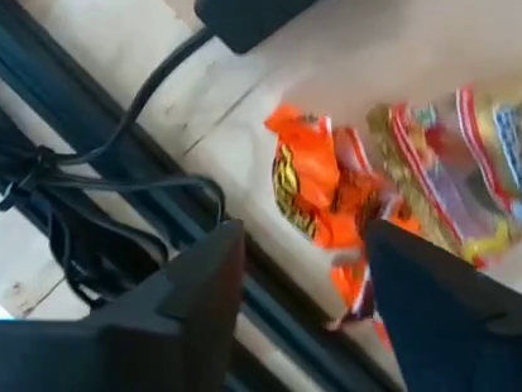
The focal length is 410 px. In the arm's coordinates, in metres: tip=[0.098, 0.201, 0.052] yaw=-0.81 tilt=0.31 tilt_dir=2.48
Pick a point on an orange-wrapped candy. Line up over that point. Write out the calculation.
Orange-wrapped candy: pixel (312, 180)
Where the gripper would land: (338, 179)
Gap right in the picture ≈ -0.008 m
Gap up in the picture ≈ 0.000 m
Picture right, in the arm's axes = (cos(yaw), sin(yaw)) = (cos(-0.81), sin(-0.81)) = (0.689, -0.724)
Picture up, in the arm's axes = (-sin(yaw), cos(yaw)) = (0.724, 0.689)
Move = gap right × picture right + gap up × picture up = -0.008 × (0.689, -0.724) + 0.000 × (0.724, 0.689) = (-0.006, 0.006) m
Target = tip + move = (0.098, 0.201) + (-0.006, 0.006) = (0.092, 0.207) m
Distance to move = √((-0.006)² + 0.006²) = 0.008 m
Lined up already (within 0.02 m)? 0.008 < 0.02, so yes
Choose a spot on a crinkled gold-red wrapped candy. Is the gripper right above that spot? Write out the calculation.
Crinkled gold-red wrapped candy: pixel (479, 165)
Where the gripper would land: (338, 179)
Gap right in the picture ≈ 0.047 m
Gap up in the picture ≈ 0.006 m
Picture right, in the arm's axes = (cos(yaw), sin(yaw)) = (cos(-0.81), sin(-0.81)) = (0.689, -0.724)
Picture up, in the arm's axes = (-sin(yaw), cos(yaw)) = (0.724, 0.689)
Move = gap right × picture right + gap up × picture up = 0.047 × (0.689, -0.724) + 0.006 × (0.724, 0.689) = (0.037, -0.030) m
Target = tip + move = (0.098, 0.201) + (0.037, -0.030) = (0.135, 0.171) m
Distance to move = √(0.037² + (-0.030)²) = 0.048 m
Lined up (within 0.02 m)? 0.048 ≥ 0.02, so no
